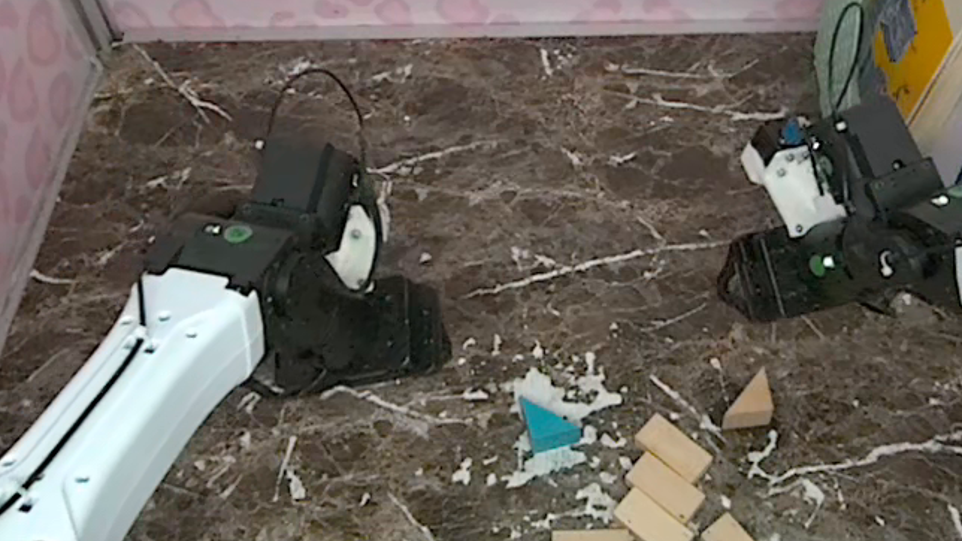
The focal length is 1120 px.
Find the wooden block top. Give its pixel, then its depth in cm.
(661, 438), 92.2 cm
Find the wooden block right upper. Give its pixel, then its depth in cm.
(725, 535), 87.3 cm
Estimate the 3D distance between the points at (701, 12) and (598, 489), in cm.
56.3
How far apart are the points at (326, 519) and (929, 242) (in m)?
0.530
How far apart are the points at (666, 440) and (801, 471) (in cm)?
11.2
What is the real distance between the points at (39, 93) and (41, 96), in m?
0.007
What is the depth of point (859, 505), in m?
0.897
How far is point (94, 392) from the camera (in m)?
0.509
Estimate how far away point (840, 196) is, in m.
0.755
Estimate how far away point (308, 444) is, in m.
0.936
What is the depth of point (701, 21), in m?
1.264
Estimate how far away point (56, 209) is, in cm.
110.2
